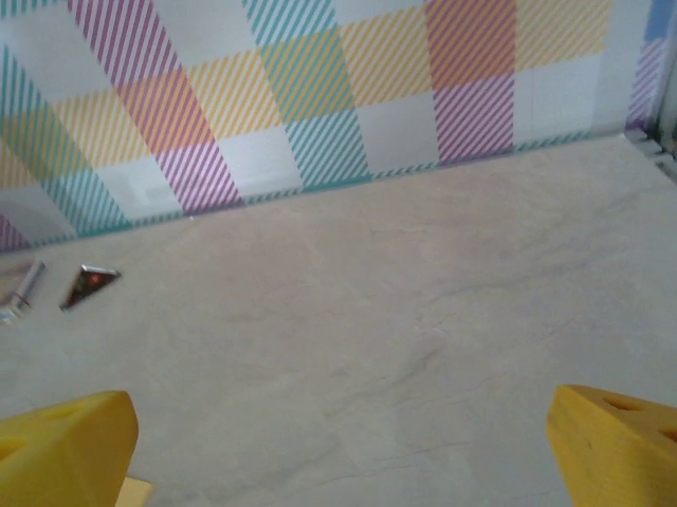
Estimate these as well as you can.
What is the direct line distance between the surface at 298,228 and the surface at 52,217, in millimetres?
My estimate is 386 millimetres.
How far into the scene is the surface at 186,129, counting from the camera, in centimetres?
Estimated at 50.1 centimetres.
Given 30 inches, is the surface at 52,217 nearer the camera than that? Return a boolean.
true
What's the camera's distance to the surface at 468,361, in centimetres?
About 29.8 centimetres.
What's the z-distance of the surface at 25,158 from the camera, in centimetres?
53.4 centimetres or so.
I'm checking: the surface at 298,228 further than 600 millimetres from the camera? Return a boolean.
false
